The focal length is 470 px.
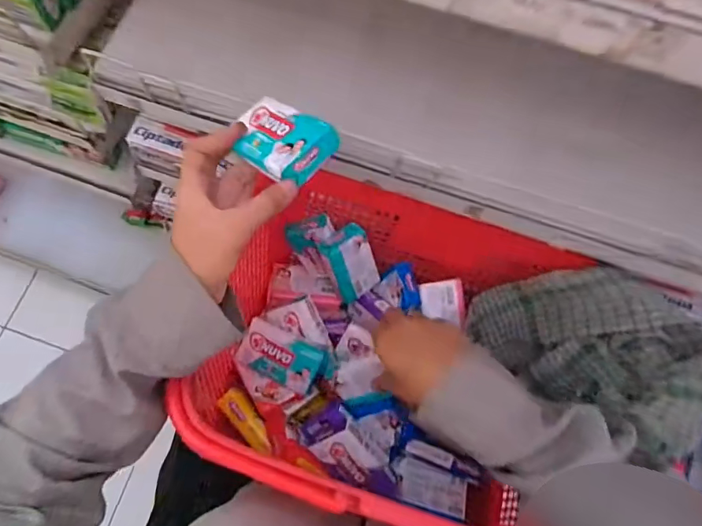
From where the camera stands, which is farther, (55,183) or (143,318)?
(55,183)

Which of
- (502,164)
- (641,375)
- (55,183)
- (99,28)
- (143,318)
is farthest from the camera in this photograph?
(55,183)

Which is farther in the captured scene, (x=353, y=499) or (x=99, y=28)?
(x=99, y=28)

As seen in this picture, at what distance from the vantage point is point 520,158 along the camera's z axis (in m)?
0.633

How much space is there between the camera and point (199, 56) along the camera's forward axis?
0.563 m

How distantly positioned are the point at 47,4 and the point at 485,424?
0.518 meters

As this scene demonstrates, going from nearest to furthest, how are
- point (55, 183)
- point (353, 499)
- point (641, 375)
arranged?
point (353, 499), point (641, 375), point (55, 183)

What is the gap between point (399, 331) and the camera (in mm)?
403

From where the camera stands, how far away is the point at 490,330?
0.525 meters

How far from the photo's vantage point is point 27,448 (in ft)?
0.905

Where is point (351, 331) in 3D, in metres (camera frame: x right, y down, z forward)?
(-0.002, 0.073, 0.493)

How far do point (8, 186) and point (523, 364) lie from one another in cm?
104.3

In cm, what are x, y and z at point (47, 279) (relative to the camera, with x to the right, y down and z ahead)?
(-72.8, 4.2, 105.0)

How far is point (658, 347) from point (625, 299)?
4.9 cm

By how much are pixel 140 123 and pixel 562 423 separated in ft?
1.635

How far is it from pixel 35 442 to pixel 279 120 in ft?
0.883

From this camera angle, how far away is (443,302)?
1.771 feet

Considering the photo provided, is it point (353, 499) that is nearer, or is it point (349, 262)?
point (353, 499)

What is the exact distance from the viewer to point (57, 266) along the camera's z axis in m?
1.055

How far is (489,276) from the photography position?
53.4cm

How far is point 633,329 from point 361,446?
0.273 m

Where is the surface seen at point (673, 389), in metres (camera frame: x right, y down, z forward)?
(0.256, 0.102, 0.405)

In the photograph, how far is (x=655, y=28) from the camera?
0.250 m
